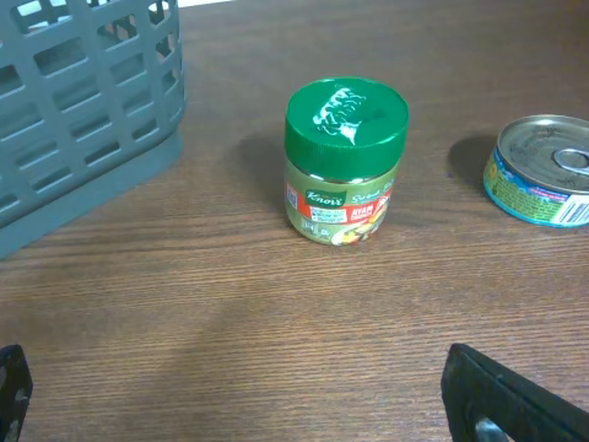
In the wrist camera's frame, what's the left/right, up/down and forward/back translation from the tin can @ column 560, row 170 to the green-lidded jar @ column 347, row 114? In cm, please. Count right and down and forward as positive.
[-14.1, -2.6, -3.0]
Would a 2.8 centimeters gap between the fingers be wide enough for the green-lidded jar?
No
